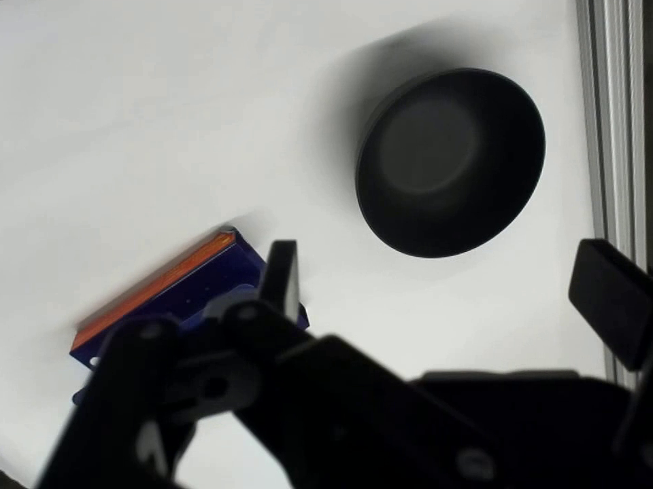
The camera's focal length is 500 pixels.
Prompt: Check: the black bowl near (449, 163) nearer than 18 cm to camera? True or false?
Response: false

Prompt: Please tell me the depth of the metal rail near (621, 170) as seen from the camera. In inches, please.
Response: about 18.0 in

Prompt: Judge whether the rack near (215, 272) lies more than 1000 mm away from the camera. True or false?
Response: false

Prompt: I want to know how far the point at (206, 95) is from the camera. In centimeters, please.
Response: about 40.3 cm

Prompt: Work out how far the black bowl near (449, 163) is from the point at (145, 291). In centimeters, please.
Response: about 29.9 cm

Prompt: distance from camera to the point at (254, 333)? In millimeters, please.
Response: about 107 mm

